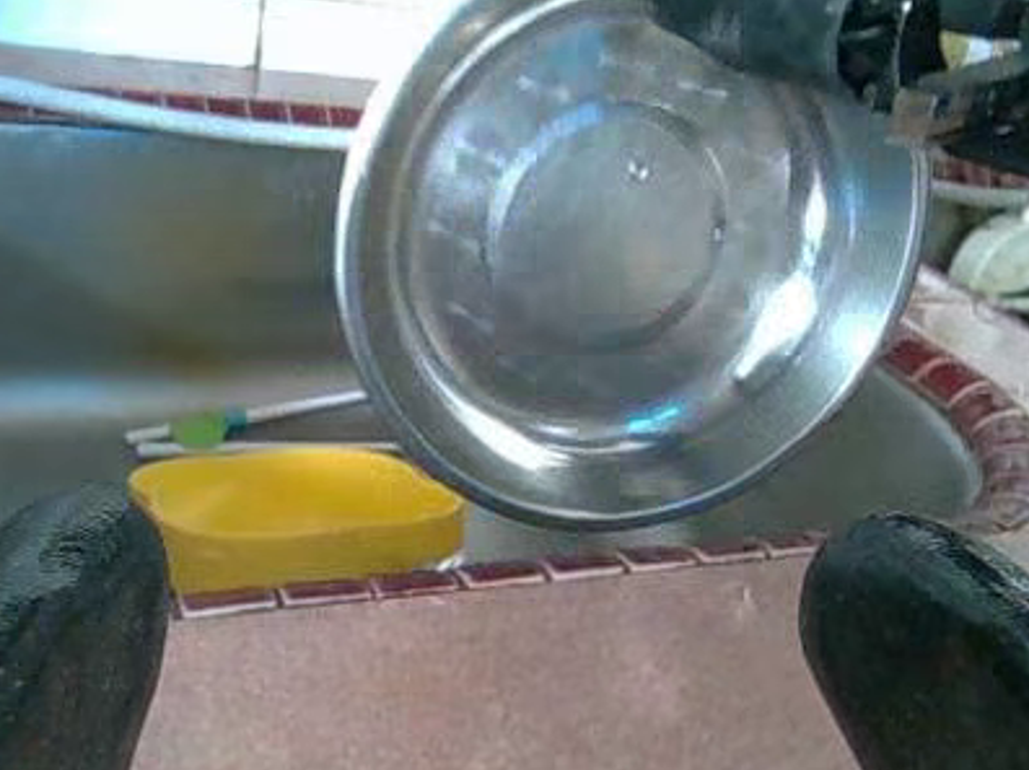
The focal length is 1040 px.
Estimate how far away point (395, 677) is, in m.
0.190
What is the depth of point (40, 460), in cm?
46.6
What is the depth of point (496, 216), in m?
0.306
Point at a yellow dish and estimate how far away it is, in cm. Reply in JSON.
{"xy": [283, 517], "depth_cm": 38.8}
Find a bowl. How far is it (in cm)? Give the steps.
Pixel: (628, 257)
Edge pixels: (464, 2), (772, 466)
Apparent size = sqrt((772 - 464)^2 + (466 - 2)^2) = 557 px
Actual size ≈ 16.8 cm
Distance = focal length * actual size / apparent size = 1040 * 16.8 / 557 = 31.4 cm
